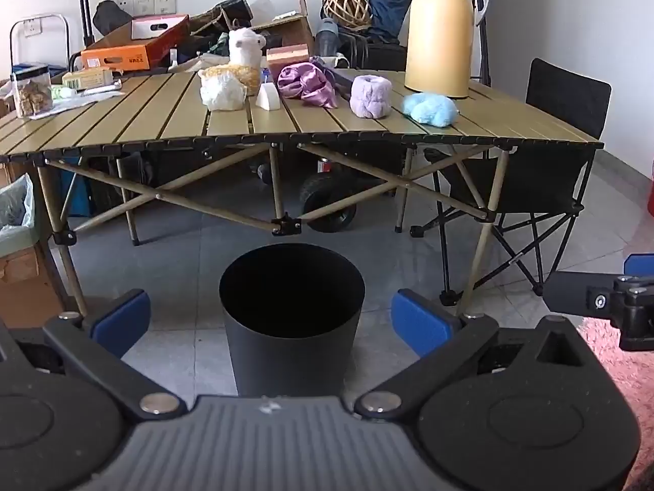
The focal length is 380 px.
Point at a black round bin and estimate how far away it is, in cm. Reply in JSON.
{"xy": [292, 300], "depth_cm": 69.0}
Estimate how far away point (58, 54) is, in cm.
131.4
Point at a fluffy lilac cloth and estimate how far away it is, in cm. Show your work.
Pixel: (371, 90)
Edges: (350, 95), (389, 97)
Apparent size = √((389 − 350)² + (97 − 95)²) = 39 px
True size ≈ 5.7 cm
Depth = focal length × true size / apparent size = 380 × 5.7 / 39 = 55.5 cm
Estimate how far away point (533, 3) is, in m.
2.009
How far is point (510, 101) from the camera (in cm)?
72.5
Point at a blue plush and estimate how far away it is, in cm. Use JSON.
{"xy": [436, 110], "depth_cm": 49.9}
